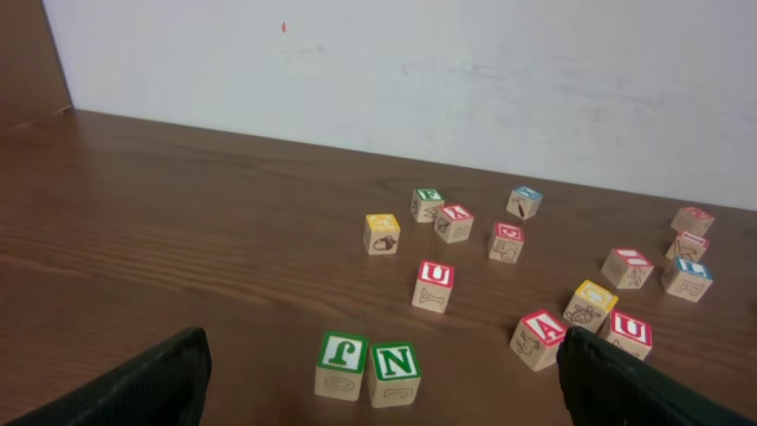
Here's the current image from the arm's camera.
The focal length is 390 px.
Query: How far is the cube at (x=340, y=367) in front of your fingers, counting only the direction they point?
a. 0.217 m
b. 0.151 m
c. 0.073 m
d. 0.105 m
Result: d
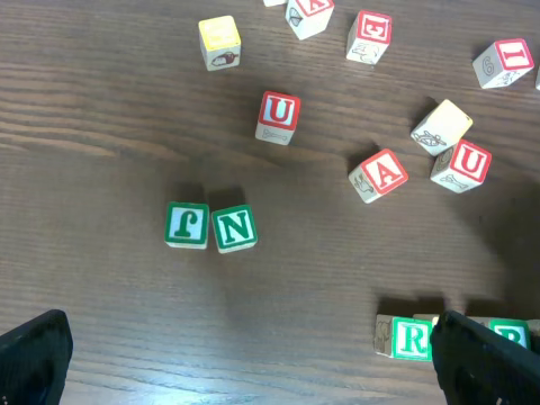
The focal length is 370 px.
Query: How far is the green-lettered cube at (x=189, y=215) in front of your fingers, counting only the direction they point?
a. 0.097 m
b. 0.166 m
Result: b
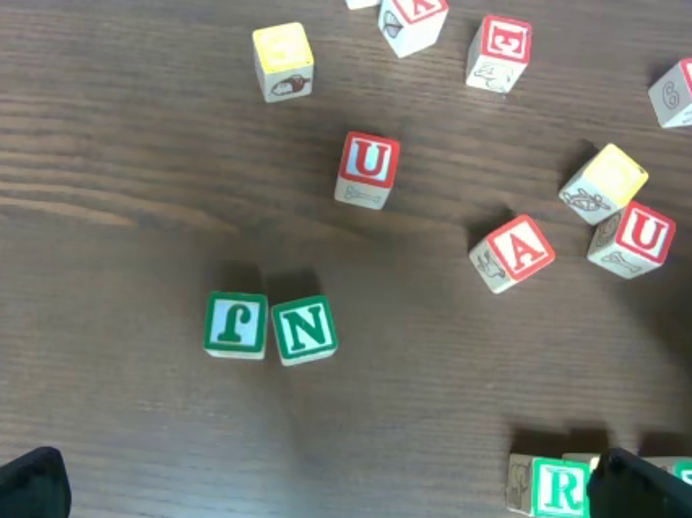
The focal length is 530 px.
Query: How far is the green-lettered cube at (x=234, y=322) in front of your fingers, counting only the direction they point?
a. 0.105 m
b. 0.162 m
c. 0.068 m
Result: b
